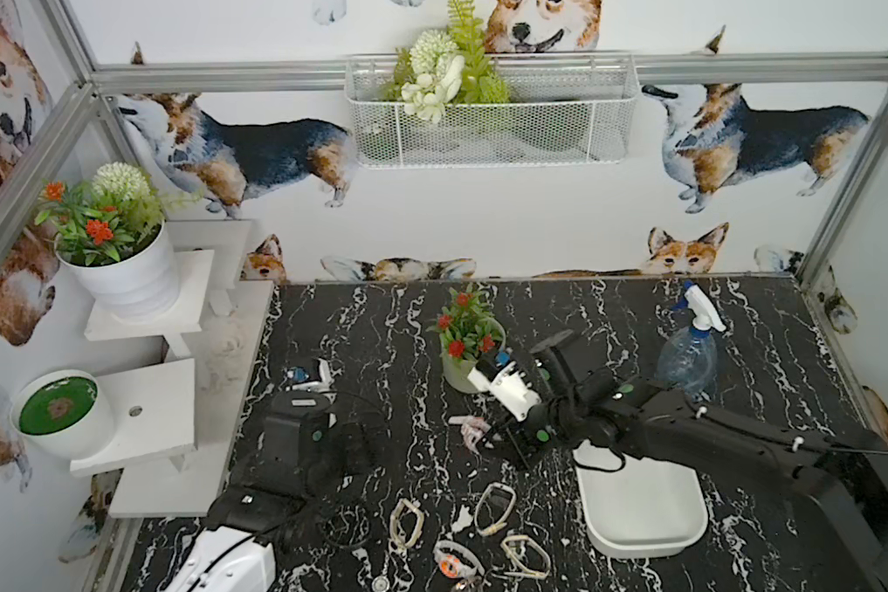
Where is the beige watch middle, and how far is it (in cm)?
(493, 507), 94.8 cm
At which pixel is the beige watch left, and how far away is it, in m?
(395, 534), 0.916 m
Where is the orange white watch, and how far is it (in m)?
(454, 561), 0.868 m
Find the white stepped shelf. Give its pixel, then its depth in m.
(155, 422), 0.860 m
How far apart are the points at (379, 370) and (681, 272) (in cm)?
62.4
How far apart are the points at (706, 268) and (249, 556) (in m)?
1.03
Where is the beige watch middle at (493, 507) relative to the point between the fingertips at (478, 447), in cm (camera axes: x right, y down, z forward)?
2.2, 9.9, 6.8
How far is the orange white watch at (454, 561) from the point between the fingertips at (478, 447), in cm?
15.4
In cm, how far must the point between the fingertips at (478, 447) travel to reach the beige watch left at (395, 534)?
17.7
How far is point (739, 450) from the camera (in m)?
0.56
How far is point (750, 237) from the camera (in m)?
1.23
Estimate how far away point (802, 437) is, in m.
0.54
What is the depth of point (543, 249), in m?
1.24
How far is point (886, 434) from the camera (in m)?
1.08
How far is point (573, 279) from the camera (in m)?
1.27
